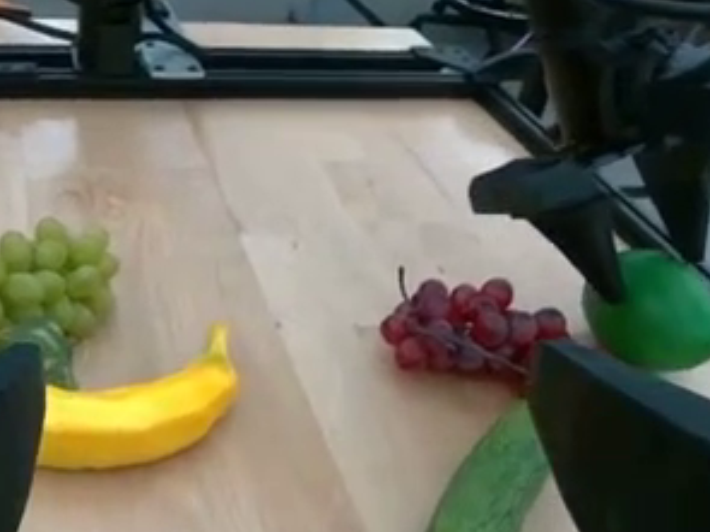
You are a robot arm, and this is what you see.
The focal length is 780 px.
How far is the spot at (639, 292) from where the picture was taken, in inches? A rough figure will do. 19in
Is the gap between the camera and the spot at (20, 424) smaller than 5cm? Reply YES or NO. NO
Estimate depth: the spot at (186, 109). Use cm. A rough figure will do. 67cm
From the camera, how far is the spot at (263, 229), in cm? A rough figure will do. 55cm
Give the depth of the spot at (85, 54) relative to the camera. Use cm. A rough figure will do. 64cm
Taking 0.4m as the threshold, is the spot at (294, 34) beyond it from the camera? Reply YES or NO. YES
